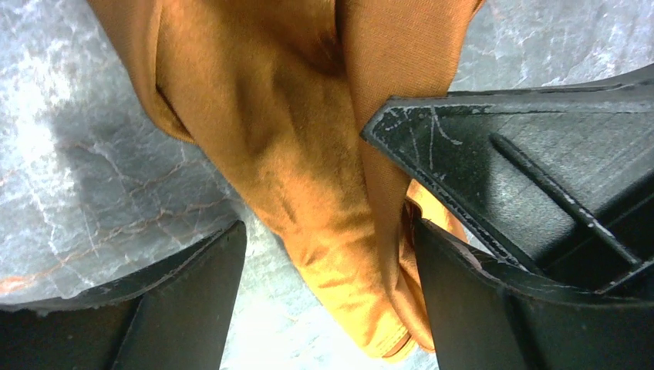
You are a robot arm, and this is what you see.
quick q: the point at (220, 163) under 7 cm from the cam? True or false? false
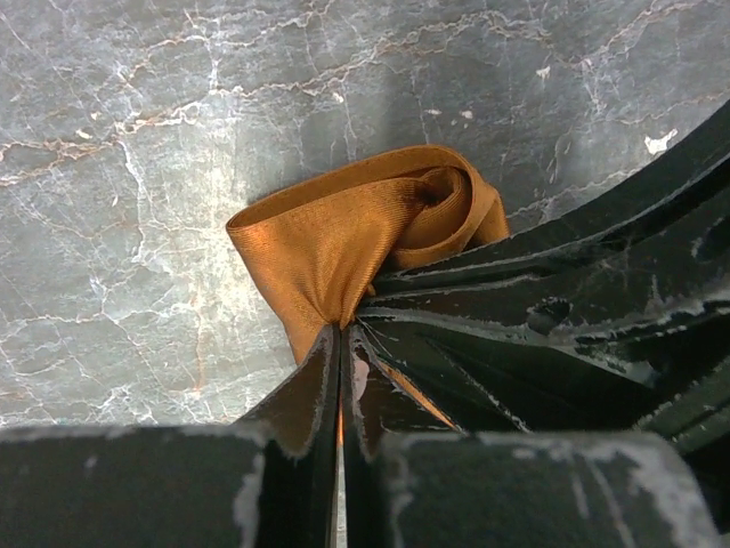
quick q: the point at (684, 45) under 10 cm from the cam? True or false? false
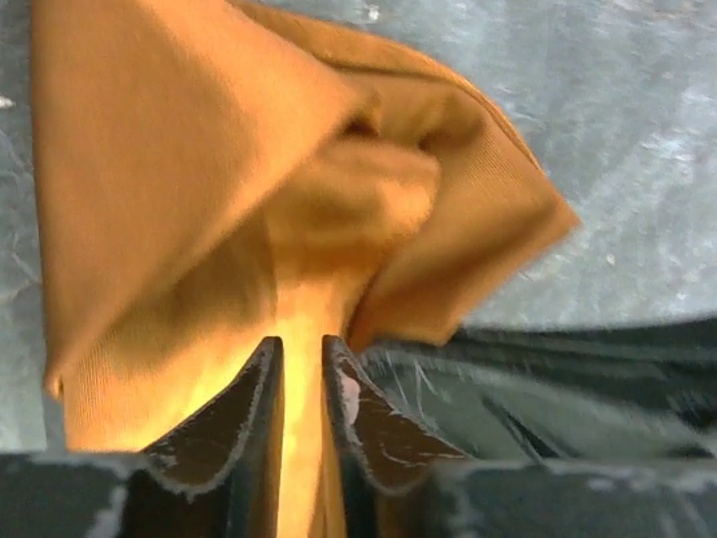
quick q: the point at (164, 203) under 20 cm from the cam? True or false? true
